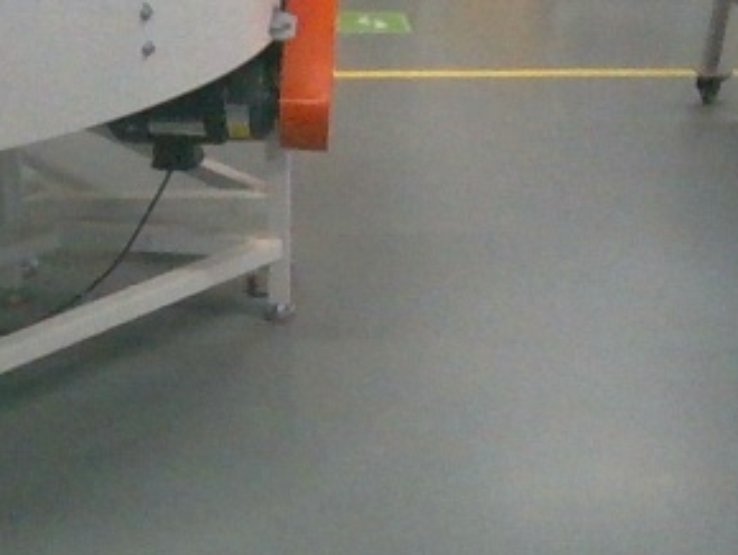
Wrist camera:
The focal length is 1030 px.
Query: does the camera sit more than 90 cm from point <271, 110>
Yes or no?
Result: yes
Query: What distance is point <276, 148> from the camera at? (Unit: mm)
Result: It's about 1898 mm away.
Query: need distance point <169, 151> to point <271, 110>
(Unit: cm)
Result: It's about 19.6 cm.
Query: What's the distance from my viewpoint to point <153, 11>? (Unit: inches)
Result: That's 52.6 in.
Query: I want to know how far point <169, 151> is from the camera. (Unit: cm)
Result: The depth is 176.2 cm.
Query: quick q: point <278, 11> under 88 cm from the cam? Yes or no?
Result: no
